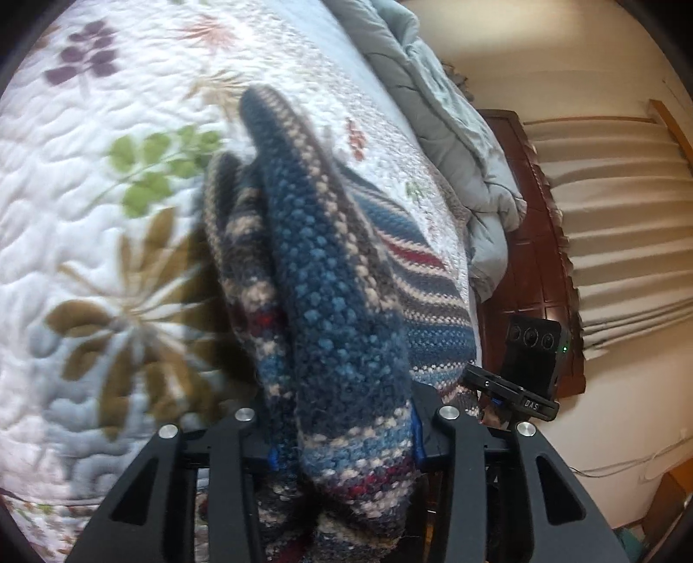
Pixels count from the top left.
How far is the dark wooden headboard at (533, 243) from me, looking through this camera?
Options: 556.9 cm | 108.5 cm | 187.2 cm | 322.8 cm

108.5 cm

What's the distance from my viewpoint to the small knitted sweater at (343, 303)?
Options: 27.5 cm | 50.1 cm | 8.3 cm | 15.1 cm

8.3 cm

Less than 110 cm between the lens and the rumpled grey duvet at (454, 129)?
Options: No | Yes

Yes

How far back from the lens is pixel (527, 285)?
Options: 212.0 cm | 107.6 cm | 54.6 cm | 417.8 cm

107.6 cm

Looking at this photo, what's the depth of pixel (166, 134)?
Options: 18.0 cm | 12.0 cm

12.0 cm

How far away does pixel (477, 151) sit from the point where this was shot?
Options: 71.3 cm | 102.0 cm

71.3 cm

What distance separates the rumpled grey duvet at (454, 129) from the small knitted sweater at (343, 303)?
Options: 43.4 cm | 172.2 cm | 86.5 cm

86.5 cm

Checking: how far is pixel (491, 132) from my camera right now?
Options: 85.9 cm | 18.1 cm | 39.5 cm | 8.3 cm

85.9 cm

